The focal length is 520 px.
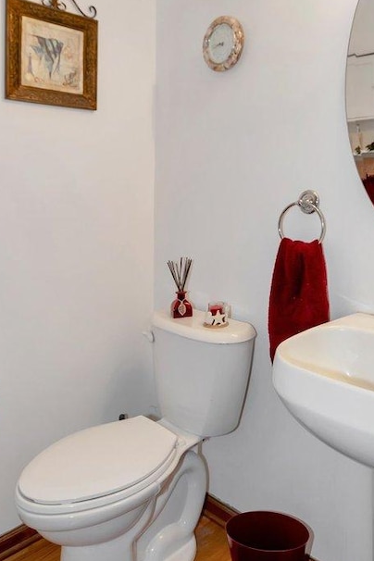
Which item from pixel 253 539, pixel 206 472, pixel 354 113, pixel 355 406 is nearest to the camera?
pixel 355 406

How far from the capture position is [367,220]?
141 cm

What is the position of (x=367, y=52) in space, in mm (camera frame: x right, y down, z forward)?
(487, -615, 1330)

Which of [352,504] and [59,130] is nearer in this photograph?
[352,504]

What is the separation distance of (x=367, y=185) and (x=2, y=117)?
3.84 ft

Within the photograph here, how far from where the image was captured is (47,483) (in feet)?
4.71

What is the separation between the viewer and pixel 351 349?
1.31 m

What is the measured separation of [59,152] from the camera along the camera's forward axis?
185cm

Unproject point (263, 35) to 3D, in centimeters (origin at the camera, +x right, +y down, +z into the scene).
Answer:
(25, -79, 161)

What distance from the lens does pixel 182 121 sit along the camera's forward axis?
1962mm

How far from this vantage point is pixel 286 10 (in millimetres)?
1535

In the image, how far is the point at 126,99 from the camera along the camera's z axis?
2.01 meters

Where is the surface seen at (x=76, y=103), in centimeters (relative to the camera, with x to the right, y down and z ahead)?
(-39, -64, 185)

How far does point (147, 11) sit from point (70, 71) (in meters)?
0.46

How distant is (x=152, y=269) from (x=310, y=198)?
86 centimetres

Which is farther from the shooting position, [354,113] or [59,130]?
[59,130]

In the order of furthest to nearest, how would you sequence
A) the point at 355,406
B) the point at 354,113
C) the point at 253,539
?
the point at 253,539
the point at 354,113
the point at 355,406

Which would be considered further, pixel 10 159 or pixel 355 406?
pixel 10 159

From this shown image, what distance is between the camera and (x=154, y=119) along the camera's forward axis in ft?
6.86

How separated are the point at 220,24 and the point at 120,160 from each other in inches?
24.8

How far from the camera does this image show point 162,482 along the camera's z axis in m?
1.52

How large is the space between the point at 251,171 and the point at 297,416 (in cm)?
89

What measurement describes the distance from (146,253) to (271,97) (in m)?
0.84
